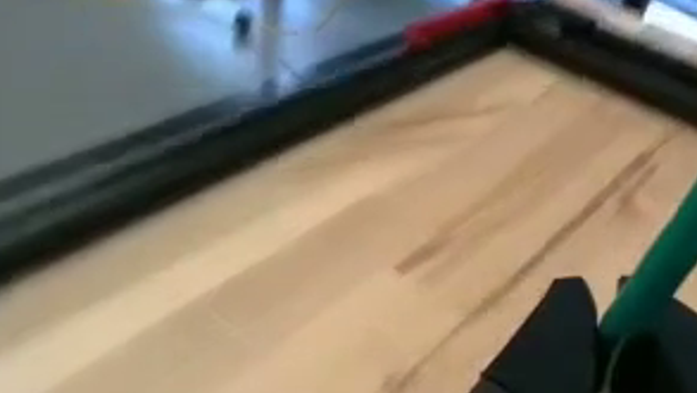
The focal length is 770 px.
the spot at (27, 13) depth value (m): 2.445
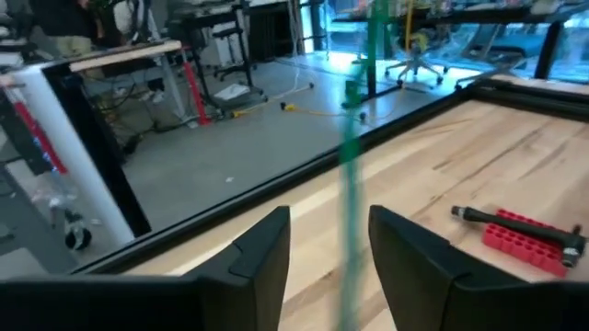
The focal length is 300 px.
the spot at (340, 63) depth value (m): 4.189
